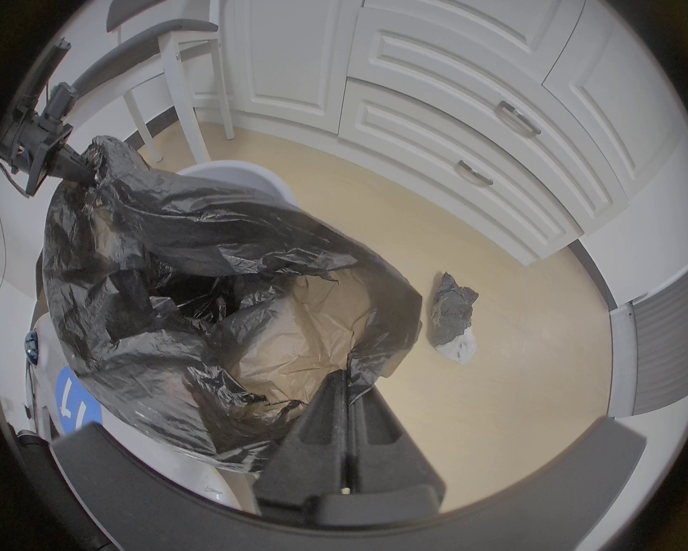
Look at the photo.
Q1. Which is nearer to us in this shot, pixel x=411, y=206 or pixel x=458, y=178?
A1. pixel x=458, y=178

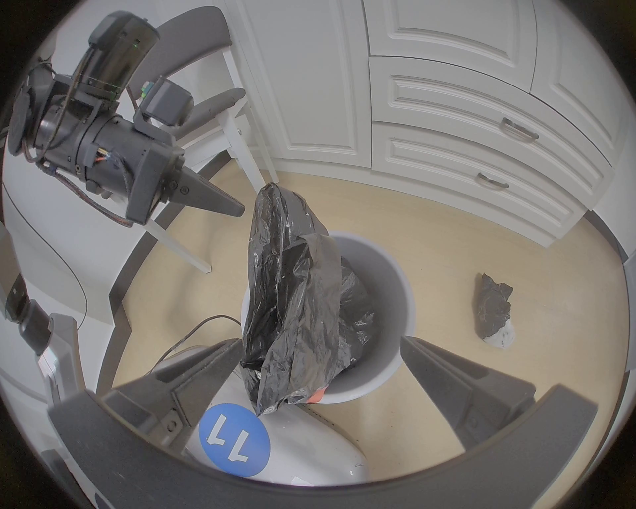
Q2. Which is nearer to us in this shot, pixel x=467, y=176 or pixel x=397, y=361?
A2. pixel x=397, y=361

